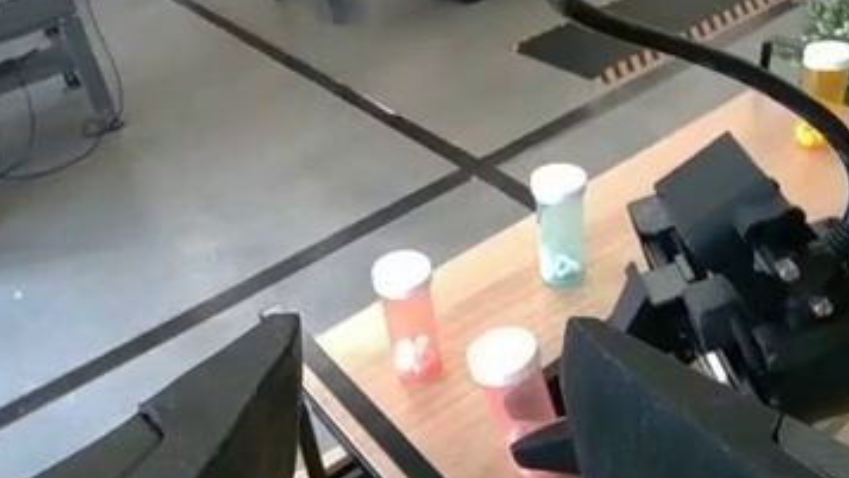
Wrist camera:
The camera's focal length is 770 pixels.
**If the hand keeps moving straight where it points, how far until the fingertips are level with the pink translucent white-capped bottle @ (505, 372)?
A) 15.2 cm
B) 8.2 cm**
A

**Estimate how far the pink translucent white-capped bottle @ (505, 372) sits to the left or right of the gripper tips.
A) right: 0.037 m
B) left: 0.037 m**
A

